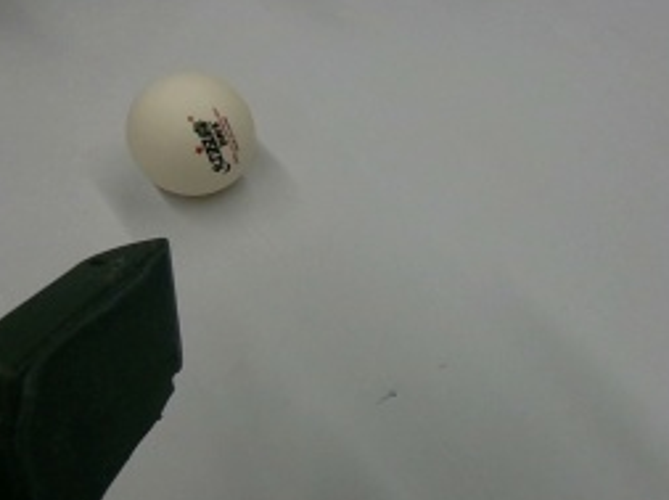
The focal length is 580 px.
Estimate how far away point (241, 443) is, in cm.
14.6
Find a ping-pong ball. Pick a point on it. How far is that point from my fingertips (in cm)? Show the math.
Where the fingertips would meet: pixel (451, 257), depth ≈ 11.2 cm
Ping-pong ball: pixel (191, 128), depth ≈ 17.0 cm
Ahead = object depth - fingertip depth = 17.0 - 11.2 = 5.8 cm
Right of the fingertips ≈ -7.2 cm
Down from the fingertips ≈ -3.5 cm
Distance = √(ahead² + right² + down²) = √(5.8² + (-7.2)² + (-3.5)²) = 9.9 cm
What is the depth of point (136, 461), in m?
0.139
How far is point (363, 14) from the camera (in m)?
0.290
